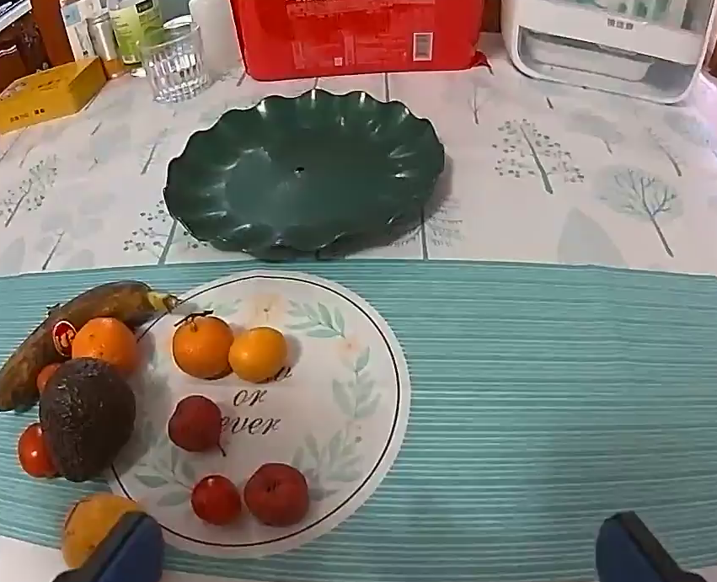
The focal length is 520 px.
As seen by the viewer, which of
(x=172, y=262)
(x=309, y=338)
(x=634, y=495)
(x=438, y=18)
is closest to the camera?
(x=634, y=495)

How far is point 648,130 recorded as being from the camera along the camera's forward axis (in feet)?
1.670

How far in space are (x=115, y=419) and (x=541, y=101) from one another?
1.761ft

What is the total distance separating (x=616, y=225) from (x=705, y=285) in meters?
0.093

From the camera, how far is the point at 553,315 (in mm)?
340

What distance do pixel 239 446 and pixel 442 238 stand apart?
217mm

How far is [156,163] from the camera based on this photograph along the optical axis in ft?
1.641

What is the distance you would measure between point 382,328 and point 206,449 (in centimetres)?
13.7

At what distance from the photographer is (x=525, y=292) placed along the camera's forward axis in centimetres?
35.5

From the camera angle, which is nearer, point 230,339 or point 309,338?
point 230,339

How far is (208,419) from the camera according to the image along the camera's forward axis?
0.276 m

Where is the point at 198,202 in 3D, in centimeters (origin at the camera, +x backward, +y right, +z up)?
(-42.1, -13.6, 7.8)

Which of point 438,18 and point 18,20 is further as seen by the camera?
point 18,20

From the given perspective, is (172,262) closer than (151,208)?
Yes

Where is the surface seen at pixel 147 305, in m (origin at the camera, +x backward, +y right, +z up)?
(-0.341, -0.148, -0.007)

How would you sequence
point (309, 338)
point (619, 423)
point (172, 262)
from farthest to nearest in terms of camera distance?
point (172, 262)
point (309, 338)
point (619, 423)

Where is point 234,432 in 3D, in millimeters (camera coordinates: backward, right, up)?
(-294, -75, -83)

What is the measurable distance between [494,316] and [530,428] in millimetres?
86

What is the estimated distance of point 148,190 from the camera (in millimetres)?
468

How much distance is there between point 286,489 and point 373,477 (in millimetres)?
53

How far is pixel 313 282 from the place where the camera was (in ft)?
1.218

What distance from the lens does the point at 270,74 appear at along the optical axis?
1.959 feet

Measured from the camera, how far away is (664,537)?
230mm
